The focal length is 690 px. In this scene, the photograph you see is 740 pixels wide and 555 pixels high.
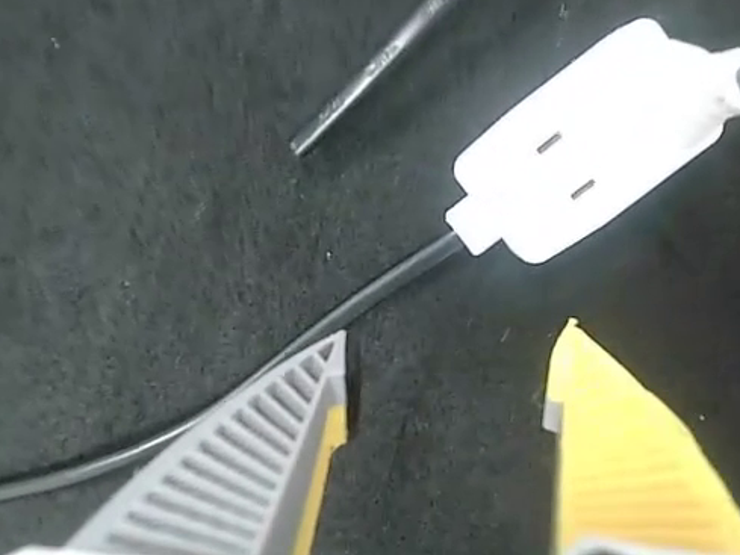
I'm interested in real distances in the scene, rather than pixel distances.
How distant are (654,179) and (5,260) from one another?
5.59 inches

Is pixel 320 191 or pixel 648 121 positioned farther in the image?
pixel 320 191

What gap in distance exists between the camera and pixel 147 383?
6.48 inches

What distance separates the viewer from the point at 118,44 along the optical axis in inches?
5.88

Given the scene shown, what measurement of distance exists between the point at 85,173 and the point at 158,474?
86 millimetres

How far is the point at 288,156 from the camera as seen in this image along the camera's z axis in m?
0.154

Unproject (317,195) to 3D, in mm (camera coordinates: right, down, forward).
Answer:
(-12, -19, 156)

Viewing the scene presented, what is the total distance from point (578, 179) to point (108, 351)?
0.112 metres

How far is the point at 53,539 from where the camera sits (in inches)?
6.79

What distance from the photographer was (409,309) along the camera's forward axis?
0.161m

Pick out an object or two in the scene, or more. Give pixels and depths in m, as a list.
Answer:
- white oblong plastic socket (587, 164): 0.135 m

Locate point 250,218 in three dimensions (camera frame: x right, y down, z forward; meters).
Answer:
(-0.027, -0.013, 0.157)

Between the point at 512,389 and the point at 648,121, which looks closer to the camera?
the point at 648,121

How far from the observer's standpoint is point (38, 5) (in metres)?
0.148

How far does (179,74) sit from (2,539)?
0.120 m

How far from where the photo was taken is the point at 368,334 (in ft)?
0.533

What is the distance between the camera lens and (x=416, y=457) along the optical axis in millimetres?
169

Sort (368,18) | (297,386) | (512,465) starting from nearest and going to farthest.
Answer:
(297,386) → (368,18) → (512,465)
